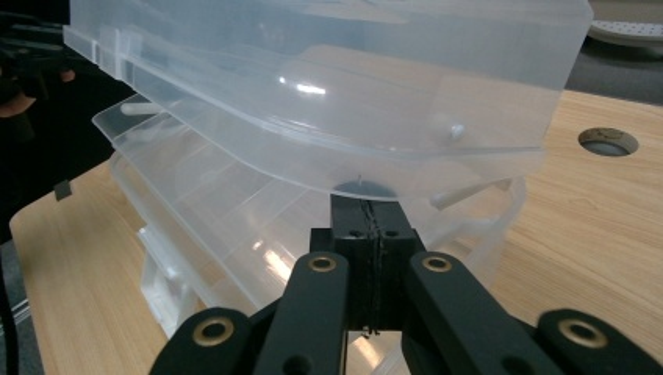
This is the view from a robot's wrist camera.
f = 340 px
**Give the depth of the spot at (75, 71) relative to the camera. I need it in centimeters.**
29.8 centimeters

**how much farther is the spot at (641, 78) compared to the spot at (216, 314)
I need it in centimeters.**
127.4 centimeters

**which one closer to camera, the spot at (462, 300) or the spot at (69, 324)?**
the spot at (462, 300)

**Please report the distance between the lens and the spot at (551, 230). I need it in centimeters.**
28.9 centimeters

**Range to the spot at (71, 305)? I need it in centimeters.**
33.2 centimeters

